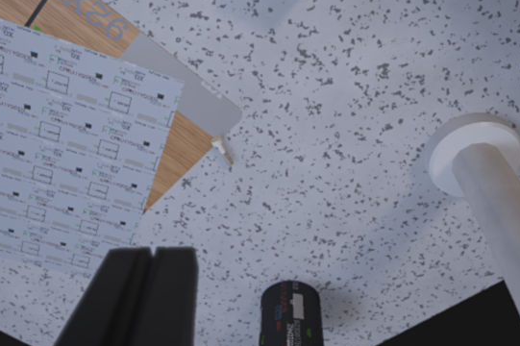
Operator: Point (151, 46) — depth in cm? No need to be exact. Use a full sentence.
Robot: The range from the camera to point (151, 46) is 40 cm.
Operator: Relative to the TCP, is the can off to the right?
Robot: Yes.
Operator: What forward advance puts the fingertips level with the bolt in cm? No need to be exact. Use a full sentence.
Robot: Moving straight along its axis, the tool tip reaches the level of the bolt after 29 cm.
Operator: How far in front of the end effector tip, along its axis, is the can in cm? No need to be exact. Use a full sentence.
Robot: The fingertips would draw even with the can after a forward move of 21 cm.
